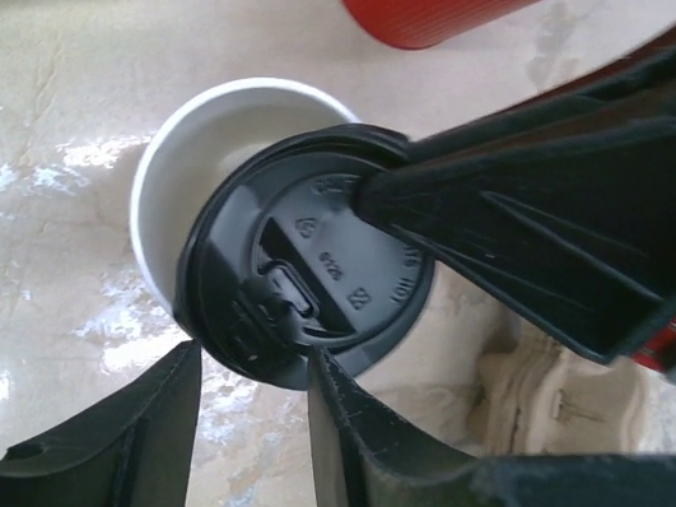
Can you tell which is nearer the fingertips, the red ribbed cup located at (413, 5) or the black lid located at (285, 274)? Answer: black lid
